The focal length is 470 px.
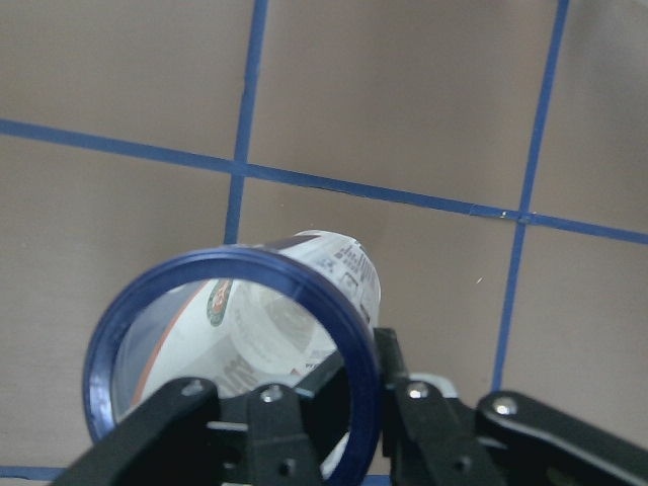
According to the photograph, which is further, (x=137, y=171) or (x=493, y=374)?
(x=493, y=374)

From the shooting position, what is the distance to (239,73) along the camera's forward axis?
13.50 inches

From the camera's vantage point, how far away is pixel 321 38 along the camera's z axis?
0.35m

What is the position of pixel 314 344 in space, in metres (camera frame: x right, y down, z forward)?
(-0.007, 0.042, 0.191)

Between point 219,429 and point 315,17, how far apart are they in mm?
326

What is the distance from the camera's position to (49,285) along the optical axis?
1.067 feet

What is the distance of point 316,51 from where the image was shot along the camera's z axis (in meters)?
0.35

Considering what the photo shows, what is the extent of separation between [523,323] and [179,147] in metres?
0.32

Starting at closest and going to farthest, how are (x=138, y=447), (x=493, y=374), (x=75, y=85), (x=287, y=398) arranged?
(x=138, y=447), (x=287, y=398), (x=75, y=85), (x=493, y=374)

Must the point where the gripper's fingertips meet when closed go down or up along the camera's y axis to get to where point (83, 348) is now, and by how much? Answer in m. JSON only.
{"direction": "down", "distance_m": 0.037}

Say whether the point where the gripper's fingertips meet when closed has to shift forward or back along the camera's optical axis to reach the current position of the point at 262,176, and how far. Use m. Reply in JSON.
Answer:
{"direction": "forward", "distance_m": 0.194}

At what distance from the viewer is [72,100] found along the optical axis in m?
0.32

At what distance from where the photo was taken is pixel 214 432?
100mm

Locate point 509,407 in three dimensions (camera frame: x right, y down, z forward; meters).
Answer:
(0.040, 0.037, 0.106)

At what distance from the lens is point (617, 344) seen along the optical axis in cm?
44.0

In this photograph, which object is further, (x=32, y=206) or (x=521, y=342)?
(x=521, y=342)

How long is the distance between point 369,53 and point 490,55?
0.10 meters

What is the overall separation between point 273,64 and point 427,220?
170mm

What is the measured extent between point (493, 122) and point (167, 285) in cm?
33.6

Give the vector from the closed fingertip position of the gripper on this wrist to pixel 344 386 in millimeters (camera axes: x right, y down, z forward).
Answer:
(-8, 1, -30)

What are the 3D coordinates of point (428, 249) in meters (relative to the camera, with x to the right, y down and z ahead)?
(0.079, 0.007, 0.389)

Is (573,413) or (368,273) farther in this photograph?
(573,413)

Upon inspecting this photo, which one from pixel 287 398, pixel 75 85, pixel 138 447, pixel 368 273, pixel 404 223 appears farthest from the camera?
pixel 404 223

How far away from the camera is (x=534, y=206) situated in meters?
0.41

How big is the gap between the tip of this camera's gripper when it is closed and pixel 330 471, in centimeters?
4.2

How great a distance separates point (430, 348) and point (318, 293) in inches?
11.73

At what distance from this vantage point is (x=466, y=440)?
8.7 centimetres
